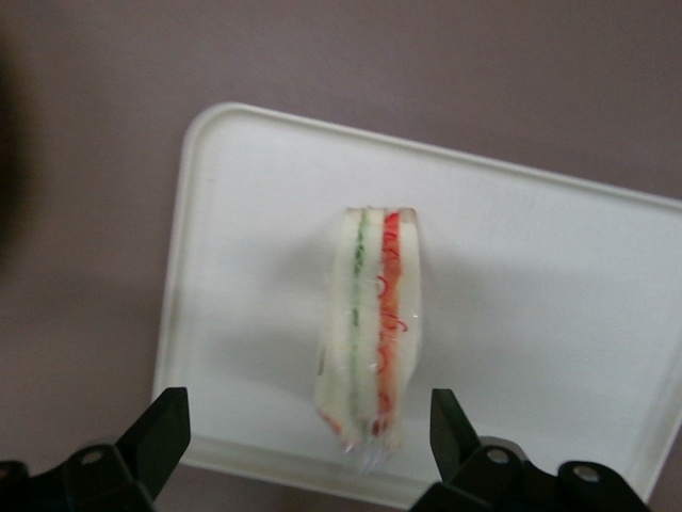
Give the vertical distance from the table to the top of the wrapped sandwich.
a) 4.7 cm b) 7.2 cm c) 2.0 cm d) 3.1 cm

a) 4.7 cm

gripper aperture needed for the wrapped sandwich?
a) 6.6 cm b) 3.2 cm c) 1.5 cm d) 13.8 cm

a) 6.6 cm

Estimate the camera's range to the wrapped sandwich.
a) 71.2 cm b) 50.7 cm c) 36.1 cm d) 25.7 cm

d) 25.7 cm

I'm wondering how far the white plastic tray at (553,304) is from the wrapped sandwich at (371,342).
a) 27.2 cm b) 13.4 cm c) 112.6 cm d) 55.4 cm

b) 13.4 cm

